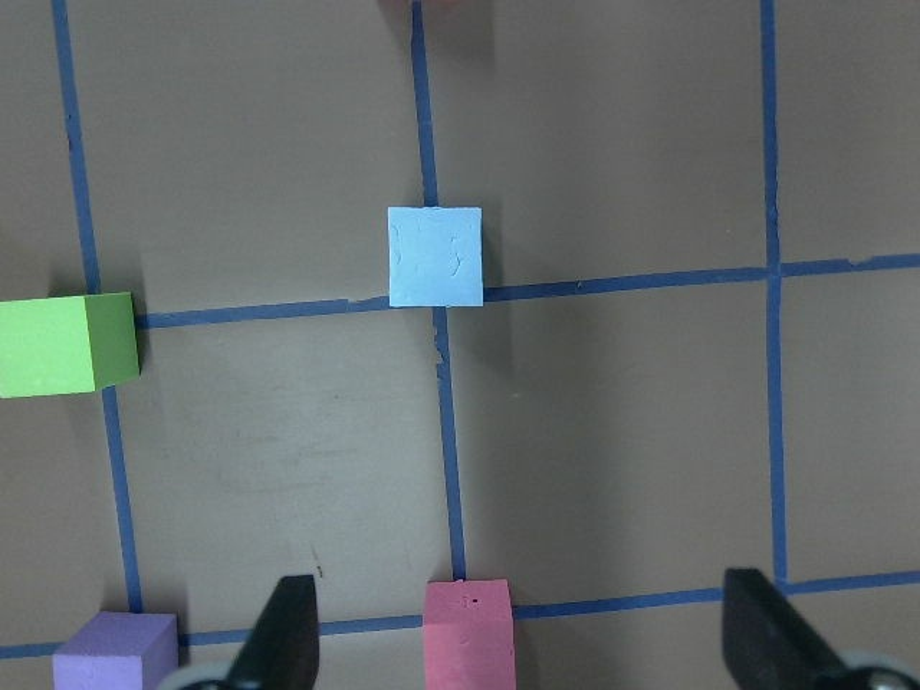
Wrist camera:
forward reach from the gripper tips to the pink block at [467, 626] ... 10.3 inches
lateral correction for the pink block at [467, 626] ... left: 0.5 inches
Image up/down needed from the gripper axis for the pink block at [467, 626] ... down
